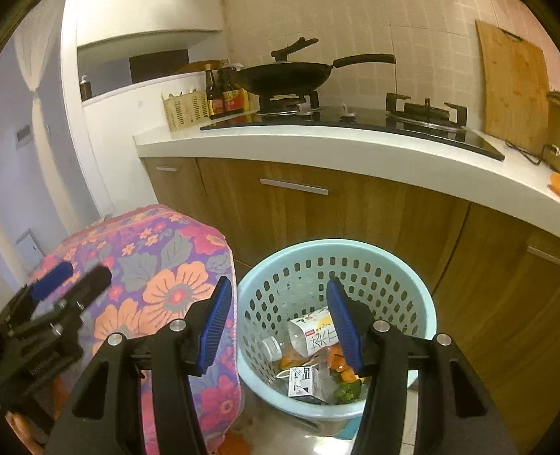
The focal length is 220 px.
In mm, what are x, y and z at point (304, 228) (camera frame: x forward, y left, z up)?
(450, -49, -2)

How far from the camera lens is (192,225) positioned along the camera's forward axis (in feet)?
1.167

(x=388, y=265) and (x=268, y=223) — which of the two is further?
(x=268, y=223)

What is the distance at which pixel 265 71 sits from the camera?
0.478 m

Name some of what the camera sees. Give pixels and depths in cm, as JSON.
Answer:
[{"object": "small white carton", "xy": [303, 383], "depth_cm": 28.6}, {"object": "white label", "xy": [311, 338], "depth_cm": 31.8}, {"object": "black wok", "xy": [282, 76], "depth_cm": 49.5}, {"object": "woven holder", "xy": [184, 110], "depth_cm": 74.5}, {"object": "white counter", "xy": [318, 146], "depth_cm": 31.7}, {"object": "light-blue perforated trash basket", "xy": [408, 269], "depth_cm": 28.1}]

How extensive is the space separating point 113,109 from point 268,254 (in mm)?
776

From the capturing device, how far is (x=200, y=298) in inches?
8.60

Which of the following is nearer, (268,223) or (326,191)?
(326,191)

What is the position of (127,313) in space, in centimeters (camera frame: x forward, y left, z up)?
(20.5, 18.1, -10.1)

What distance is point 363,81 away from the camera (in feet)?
2.200

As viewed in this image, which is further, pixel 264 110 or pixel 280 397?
pixel 264 110

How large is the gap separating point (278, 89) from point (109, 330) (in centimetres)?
66.4

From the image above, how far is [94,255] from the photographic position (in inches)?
12.41

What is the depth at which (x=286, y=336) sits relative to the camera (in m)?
0.422

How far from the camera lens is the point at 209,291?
22.9cm

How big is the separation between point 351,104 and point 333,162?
620mm

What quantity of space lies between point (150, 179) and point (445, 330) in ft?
3.573

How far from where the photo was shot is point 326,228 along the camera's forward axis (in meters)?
0.416
